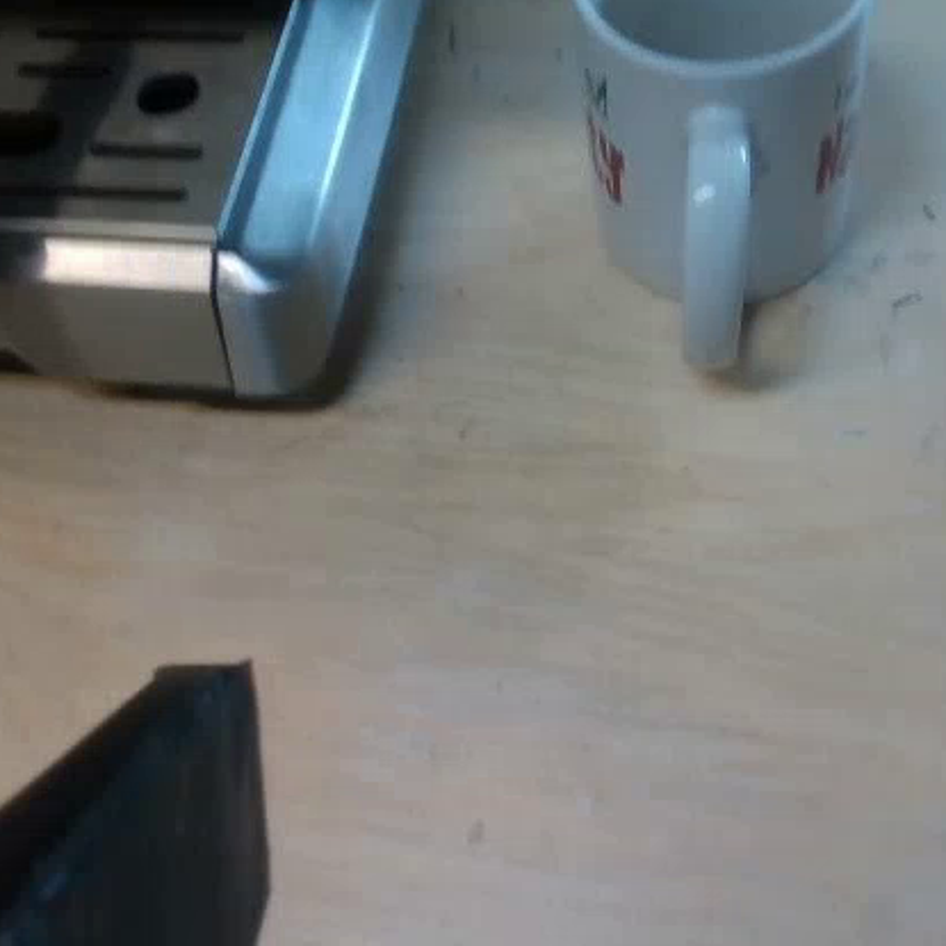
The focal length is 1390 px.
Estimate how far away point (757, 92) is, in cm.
35.8
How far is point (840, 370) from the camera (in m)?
0.416
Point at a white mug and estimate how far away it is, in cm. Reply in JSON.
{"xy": [726, 92], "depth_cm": 35.6}
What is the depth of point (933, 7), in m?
0.501
